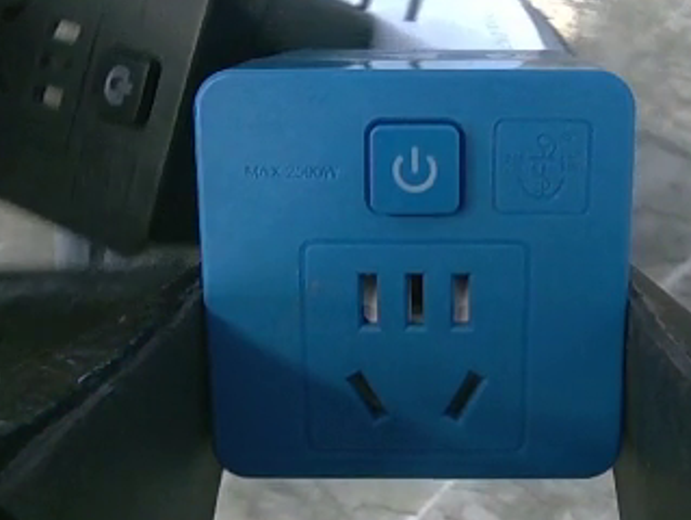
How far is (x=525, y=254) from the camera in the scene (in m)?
0.114

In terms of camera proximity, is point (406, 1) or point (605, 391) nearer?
point (605, 391)

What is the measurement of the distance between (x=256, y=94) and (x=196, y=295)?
3.2 centimetres

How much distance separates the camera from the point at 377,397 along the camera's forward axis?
4.80 inches

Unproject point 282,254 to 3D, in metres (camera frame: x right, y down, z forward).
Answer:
(-0.008, -0.001, 0.118)

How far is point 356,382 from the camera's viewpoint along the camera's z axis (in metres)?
0.122

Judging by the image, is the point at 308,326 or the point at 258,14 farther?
the point at 258,14

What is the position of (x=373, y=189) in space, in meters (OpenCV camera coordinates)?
(0.004, -0.009, 0.113)

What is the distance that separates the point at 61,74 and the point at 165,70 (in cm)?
2.4

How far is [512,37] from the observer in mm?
193

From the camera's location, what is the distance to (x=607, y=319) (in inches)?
4.54

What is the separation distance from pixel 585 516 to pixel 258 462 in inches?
5.15

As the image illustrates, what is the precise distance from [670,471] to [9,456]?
0.067 m

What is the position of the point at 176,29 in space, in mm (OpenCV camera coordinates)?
(-30, -41, 151)

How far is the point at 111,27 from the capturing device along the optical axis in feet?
0.517

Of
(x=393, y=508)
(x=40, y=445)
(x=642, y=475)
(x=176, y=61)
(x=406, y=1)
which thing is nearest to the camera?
(x=40, y=445)

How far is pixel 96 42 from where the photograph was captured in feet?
0.523

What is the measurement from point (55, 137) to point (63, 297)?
40mm

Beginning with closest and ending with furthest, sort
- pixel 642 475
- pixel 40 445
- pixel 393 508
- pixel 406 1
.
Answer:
1. pixel 40 445
2. pixel 642 475
3. pixel 406 1
4. pixel 393 508

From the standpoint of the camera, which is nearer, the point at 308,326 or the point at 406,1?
the point at 308,326

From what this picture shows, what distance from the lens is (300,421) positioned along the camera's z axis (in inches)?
4.90

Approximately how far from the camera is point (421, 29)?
0.202 metres
